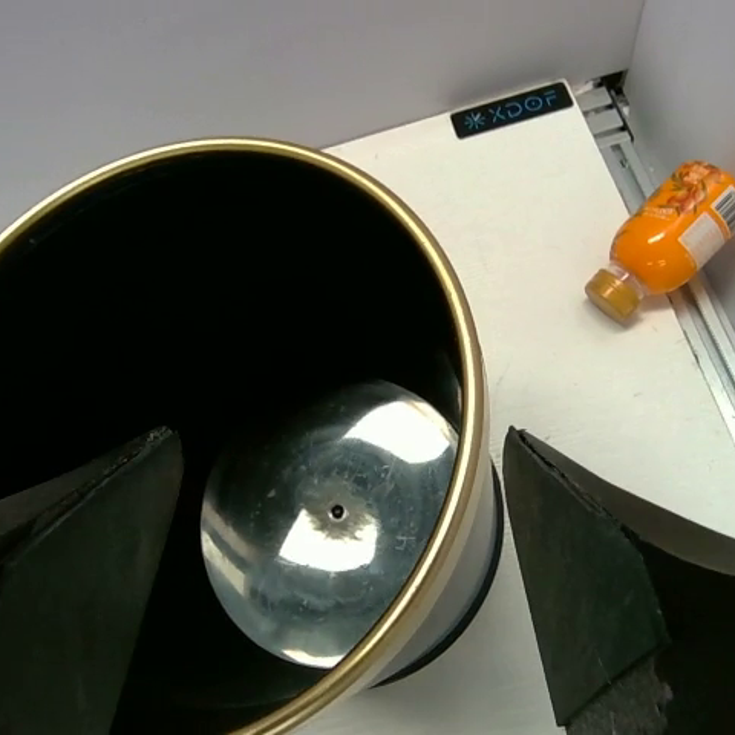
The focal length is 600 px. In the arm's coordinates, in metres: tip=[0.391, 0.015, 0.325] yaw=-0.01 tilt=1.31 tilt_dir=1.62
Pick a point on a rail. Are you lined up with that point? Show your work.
Rail: at (734, 400)
Going straight down, the gripper lands at: (451, 571)
Gap right in the image: about 0.215 m
Gap up in the image: about 0.119 m
Image right, in the arm's axes = (cos(yaw), sin(yaw)) = (cos(-0.01), sin(-0.01)) = (1.000, -0.010)
Image up, in the arm's axes = (-sin(yaw), cos(yaw)) = (0.010, 1.000)
Move = gap right * image right + gap up * image up = 0.215 * (1.000, -0.010) + 0.119 * (0.010, 1.000) = (0.216, 0.117) m
Target = tip + move = (0.391, 0.015) + (0.216, 0.117) = (0.607, 0.132) m
Distance to move = sqrt(0.216^2 + 0.117^2) = 0.246 m
Lined up (within 0.02 m)? 0.246 >= 0.02, so no
